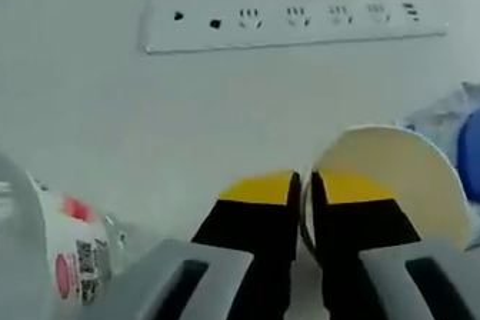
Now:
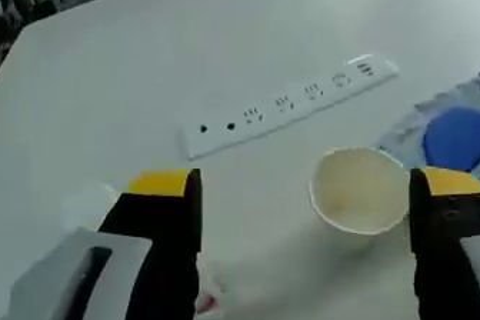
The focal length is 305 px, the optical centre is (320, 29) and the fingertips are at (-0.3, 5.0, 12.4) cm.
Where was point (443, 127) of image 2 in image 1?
out of view
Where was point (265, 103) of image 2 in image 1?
[271, 8]
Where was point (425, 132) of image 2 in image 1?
[464, 123]
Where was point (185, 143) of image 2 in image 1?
[148, 27]
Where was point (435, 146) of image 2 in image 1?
[473, 148]
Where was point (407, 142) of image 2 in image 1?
[445, 129]
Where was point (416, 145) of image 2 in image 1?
[453, 137]
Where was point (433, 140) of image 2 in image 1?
[473, 139]
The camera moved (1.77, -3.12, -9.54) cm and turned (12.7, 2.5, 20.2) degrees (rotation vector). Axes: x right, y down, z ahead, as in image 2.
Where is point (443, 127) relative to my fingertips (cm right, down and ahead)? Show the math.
Match in image 1: out of view, so can't triangulate
Depth: about 29.4 cm
Right of the camera: about 13.1 cm
Down from the camera: about 10.4 cm
From the fingertips = (right, down, depth) - fingertips = (13.1, 10.4, 29.4) - (-0.3, 5.0, 12.4) = (13.4, 5.4, 17.0) cm
Between the fingers? no
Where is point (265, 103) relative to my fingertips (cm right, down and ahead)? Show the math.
Match in image 1: (271, 8)
Lens distortion: small
Corrected for the turn = (271, 8) rotated by (-12.7, -2.5, -20.2) degrees = (264, 96)
Shift in y = 96 - 103 = -7 px, too small to triangulate
Depth: about 37.0 cm
Right of the camera: about -6.9 cm
Down from the camera: about 9.2 cm
From the fingertips = (right, down, depth) - fingertips = (-6.9, 9.2, 37.0) - (-0.3, 5.0, 12.4) = (-6.6, 4.2, 24.6) cm
Between the fingers? no
